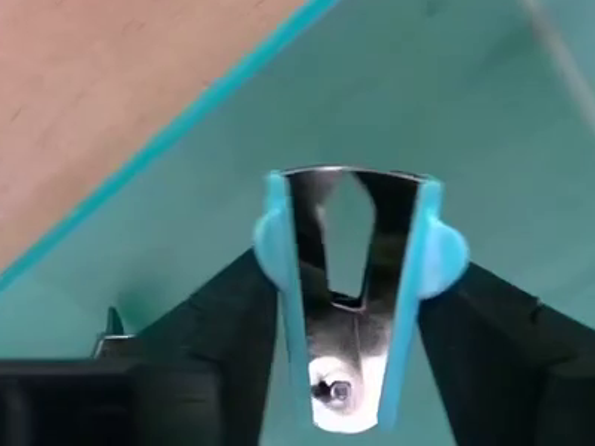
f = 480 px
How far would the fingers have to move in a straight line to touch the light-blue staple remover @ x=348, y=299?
2.9 cm
